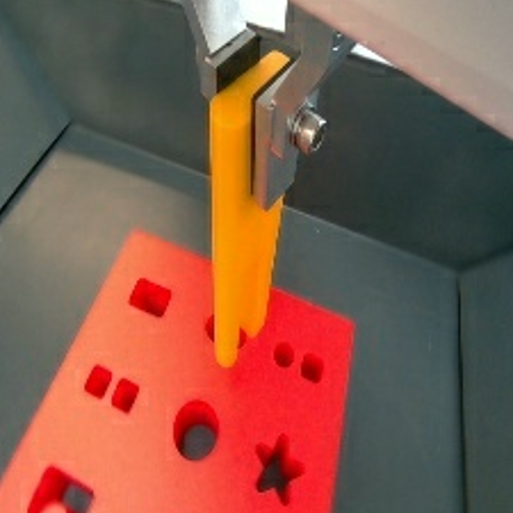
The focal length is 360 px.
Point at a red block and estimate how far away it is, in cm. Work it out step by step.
Pixel: (108, 450)
Edges: (54, 379), (332, 496)
Apparent size = √((332 − 54)² + (496 − 379)²) = 302 px
Physical size ≈ 22.8 cm
Depth = focal length × physical size / apparent size = 360 × 22.8 / 302 = 27.2 cm
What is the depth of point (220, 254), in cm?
16.6
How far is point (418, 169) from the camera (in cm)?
38.0
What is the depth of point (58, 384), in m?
0.289
